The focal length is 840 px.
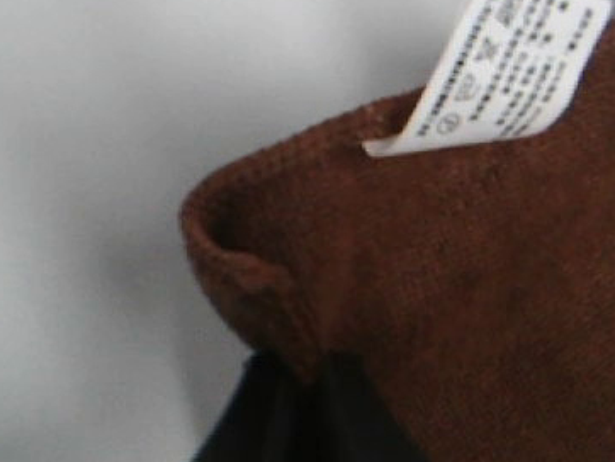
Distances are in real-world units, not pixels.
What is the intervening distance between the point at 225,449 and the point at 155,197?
8.7 cm

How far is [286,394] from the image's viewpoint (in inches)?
4.08

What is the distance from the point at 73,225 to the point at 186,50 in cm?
4.3

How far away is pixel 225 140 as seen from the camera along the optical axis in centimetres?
17.3

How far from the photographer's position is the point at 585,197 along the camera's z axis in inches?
6.93

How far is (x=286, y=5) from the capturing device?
0.584 ft

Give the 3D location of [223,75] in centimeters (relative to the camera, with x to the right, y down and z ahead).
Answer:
(-1.8, -3.3, 17.4)

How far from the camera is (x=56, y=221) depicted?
0.17 metres

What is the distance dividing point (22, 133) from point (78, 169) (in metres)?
0.01

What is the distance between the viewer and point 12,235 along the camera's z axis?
16.3 cm

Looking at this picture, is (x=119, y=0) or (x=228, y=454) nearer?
(x=228, y=454)

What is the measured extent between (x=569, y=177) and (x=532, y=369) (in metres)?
0.04

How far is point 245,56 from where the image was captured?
175 mm

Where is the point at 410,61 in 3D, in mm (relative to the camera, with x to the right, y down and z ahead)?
(22, -37, 182)

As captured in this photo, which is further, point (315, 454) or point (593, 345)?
point (593, 345)

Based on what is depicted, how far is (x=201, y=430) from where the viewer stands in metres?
0.17

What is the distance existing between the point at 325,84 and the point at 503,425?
0.261 ft

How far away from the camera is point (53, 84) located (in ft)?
0.55

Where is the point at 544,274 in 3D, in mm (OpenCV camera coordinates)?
(49, 9, 176)

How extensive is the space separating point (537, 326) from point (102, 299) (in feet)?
0.29

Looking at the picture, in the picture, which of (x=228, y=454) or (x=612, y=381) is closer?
(x=228, y=454)
